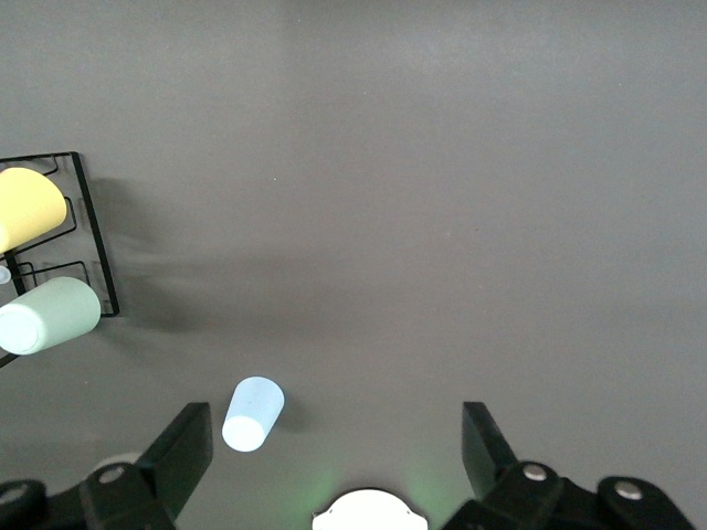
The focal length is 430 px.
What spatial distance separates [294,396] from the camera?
2.108ft

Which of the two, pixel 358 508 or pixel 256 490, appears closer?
pixel 358 508

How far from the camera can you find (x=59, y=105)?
1.712ft

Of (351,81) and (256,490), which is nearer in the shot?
(351,81)

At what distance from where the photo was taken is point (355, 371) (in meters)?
0.625

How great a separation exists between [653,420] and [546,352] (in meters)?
0.208

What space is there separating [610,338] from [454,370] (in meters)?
0.221

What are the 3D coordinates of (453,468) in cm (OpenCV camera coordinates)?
(15.4, 32.1, 67.4)

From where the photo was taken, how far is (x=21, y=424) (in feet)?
2.217

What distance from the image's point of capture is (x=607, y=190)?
1.746ft

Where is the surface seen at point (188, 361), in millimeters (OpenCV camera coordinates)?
(-248, 141, 630)

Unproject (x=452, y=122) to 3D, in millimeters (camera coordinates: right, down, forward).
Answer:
(115, -174, 513)

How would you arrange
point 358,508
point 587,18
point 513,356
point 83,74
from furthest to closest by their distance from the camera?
point 358,508, point 513,356, point 83,74, point 587,18

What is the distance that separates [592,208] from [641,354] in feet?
0.769

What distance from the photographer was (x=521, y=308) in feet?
1.922

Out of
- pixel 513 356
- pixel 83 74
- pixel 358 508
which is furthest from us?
pixel 358 508

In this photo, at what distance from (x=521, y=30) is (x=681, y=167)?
10.24 inches

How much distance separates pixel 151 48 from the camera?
0.498m

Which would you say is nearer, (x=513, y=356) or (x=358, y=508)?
(x=513, y=356)

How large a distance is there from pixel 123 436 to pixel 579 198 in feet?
2.489

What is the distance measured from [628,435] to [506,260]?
1.156ft

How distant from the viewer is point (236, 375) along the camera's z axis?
63.4cm

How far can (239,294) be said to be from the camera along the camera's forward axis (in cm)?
59.3
